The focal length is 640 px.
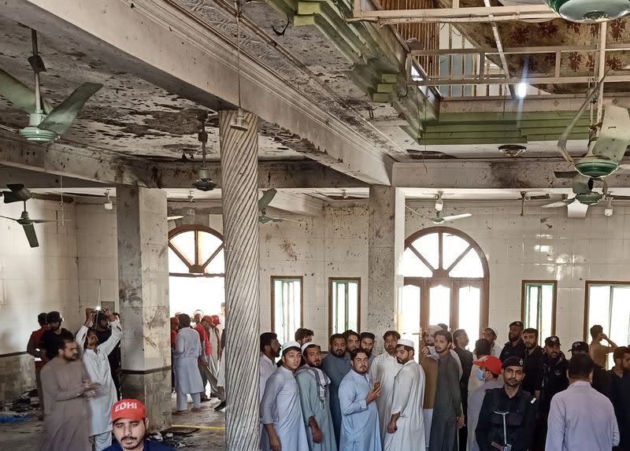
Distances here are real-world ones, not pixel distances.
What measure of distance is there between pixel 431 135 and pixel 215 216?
29.0 feet

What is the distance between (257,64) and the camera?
17.0 ft

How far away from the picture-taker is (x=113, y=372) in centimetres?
1039

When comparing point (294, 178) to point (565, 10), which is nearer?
point (565, 10)

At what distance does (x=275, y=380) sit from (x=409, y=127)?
3.31 metres

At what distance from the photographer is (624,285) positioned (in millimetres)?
14383

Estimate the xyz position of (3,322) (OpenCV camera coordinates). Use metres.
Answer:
(-6.24, 1.94, 12.84)

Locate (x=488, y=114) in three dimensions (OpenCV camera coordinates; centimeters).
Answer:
(221, -141, 815)

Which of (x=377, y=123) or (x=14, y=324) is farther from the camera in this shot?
(x=14, y=324)

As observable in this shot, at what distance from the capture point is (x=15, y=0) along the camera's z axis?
109 inches

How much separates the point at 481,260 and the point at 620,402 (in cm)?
875

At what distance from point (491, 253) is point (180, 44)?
12.2 meters

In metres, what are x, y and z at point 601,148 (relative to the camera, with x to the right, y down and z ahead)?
(1.97, -0.53, 4.41)

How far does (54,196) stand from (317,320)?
6.96 m

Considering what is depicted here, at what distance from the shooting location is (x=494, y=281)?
15.1 metres

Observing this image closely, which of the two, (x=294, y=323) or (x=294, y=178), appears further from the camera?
(x=294, y=323)

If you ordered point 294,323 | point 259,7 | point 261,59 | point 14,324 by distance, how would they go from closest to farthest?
point 259,7 < point 261,59 < point 14,324 < point 294,323

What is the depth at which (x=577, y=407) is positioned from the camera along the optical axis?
16.3ft

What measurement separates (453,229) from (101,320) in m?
8.55

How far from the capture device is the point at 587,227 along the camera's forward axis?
14.5m

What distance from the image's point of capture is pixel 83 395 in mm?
6344

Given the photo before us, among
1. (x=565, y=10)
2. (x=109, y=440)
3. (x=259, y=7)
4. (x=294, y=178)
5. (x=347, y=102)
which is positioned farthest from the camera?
(x=294, y=178)

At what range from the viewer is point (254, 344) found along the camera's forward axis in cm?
514
